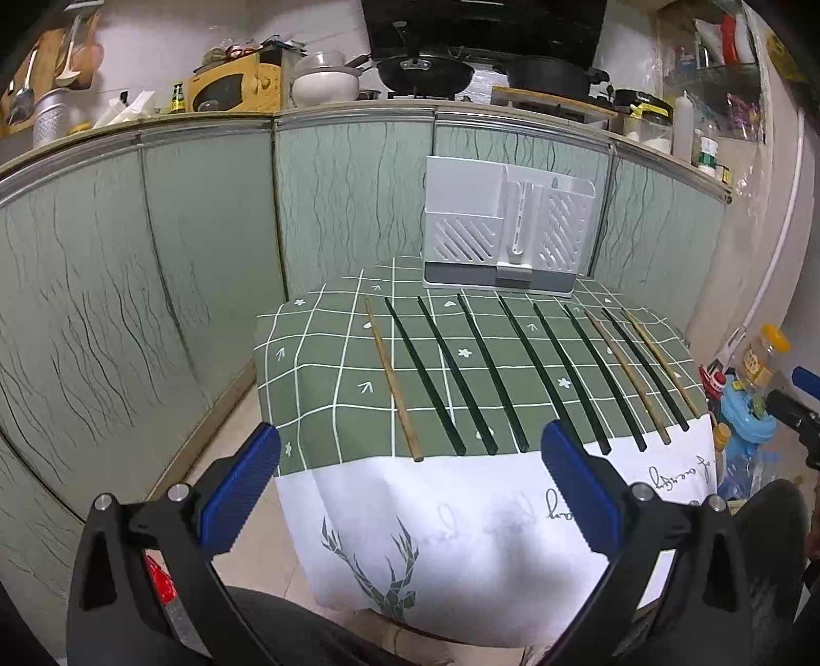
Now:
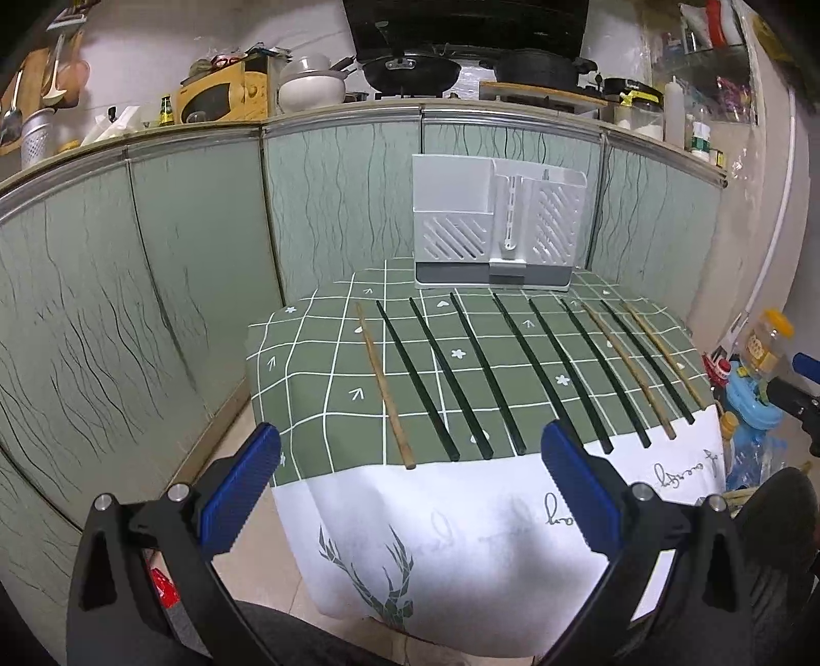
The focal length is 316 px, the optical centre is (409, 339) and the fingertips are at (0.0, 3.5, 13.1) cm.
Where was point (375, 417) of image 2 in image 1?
[384, 410]
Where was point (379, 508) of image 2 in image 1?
[387, 500]
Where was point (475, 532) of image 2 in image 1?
[480, 524]
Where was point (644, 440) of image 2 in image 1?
[640, 444]
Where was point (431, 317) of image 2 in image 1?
[439, 316]
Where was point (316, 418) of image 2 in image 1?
[326, 409]
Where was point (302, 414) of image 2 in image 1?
[311, 405]
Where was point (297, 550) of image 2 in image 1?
[298, 542]
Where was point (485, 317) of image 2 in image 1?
[491, 319]
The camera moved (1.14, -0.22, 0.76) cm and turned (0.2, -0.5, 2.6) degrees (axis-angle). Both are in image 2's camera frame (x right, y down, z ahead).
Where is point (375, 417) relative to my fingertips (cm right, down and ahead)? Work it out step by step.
Same point in image 1: (384, 410)
Lens distortion: small
With the camera's turn undone = (384, 410) rotated by (-0.2, 0.5, -2.6) degrees = (390, 412)
Shift in x = 390 - 375 = 15 px
Pixels from centre = 390 - 409 = -19 px
Depth = (focal length * move right - pixels from centre * move ahead) / shift = (316 * 1.14 - (-19) * 0.76) / 15 = (360.24 - (-14.44)) / 15 = 374.68 / 15 = 25.0 cm
Right of the camera ≈ -2.7 cm
Down from the camera ≈ 6.3 cm
Offset = (right, down, depth) - fingertips = (-2.7, 6.3, 25.0) - (0.0, 3.5, 13.1) = (-2.7, 2.8, 11.9) cm
Would the fingertips close on that exact spot? no
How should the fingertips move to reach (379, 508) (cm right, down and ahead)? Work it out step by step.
Same point in image 1: (387, 500)
Lens distortion: too large to triangulate
Estimated depth ≈ 18.7 cm
Right of the camera ≈ -2.0 cm
Down from the camera ≈ 11.2 cm
Offset = (right, down, depth) - fingertips = (-2.0, 11.2, 18.7) - (0.0, 3.5, 13.1) = (-2.0, 7.7, 5.6) cm
Would the fingertips close on that exact spot? no
